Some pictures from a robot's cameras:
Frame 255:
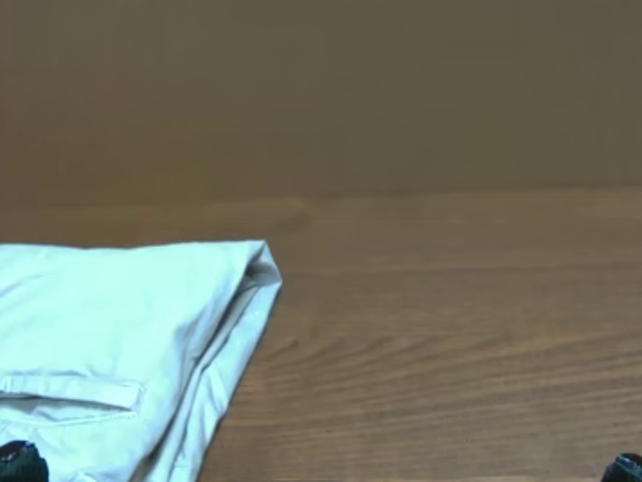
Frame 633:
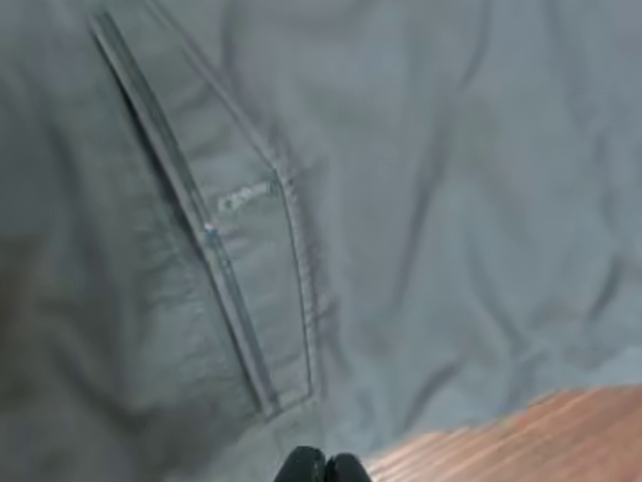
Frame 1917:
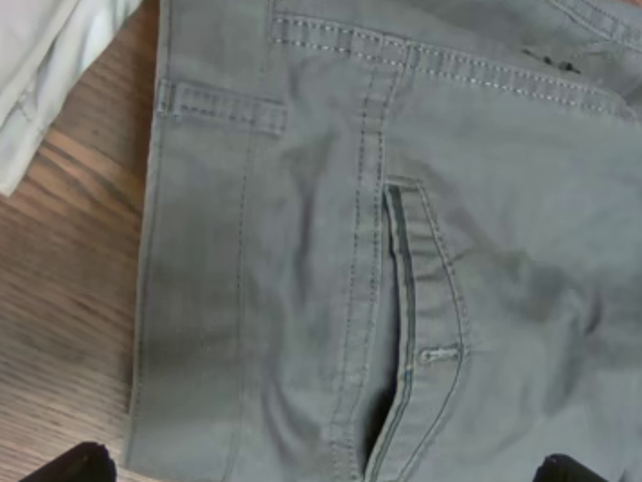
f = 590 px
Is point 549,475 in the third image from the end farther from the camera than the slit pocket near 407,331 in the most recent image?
Yep
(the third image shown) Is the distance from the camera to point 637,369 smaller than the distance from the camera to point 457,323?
Nope
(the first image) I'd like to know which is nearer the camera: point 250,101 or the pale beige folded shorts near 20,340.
The pale beige folded shorts near 20,340
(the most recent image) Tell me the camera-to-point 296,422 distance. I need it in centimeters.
21.7cm
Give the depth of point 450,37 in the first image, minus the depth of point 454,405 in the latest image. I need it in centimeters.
30.6cm
